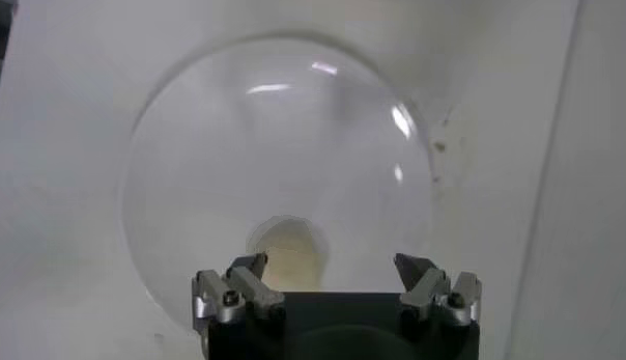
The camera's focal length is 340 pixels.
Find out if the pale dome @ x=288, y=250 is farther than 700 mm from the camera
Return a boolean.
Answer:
false
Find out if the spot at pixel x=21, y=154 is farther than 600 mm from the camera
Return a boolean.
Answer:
false
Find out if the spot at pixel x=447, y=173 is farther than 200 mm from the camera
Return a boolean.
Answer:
true
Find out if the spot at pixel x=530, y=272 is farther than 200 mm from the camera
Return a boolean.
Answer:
true
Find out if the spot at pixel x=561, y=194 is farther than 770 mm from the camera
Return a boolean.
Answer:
false
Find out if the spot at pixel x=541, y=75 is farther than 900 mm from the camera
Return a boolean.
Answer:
false
